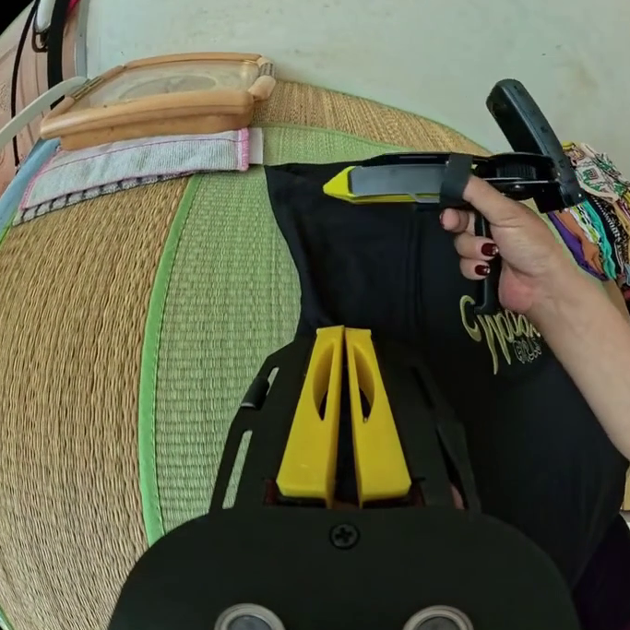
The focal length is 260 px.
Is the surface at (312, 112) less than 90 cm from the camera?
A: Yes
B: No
A
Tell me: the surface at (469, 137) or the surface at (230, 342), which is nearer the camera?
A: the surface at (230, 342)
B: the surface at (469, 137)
A
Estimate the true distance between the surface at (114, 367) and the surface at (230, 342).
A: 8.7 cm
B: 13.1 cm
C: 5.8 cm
B
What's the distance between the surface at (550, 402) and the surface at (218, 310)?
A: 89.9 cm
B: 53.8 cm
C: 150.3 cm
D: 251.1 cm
B
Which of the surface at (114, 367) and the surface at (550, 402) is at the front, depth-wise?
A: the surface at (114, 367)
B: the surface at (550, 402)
A
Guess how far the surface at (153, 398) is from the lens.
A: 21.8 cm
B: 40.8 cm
A
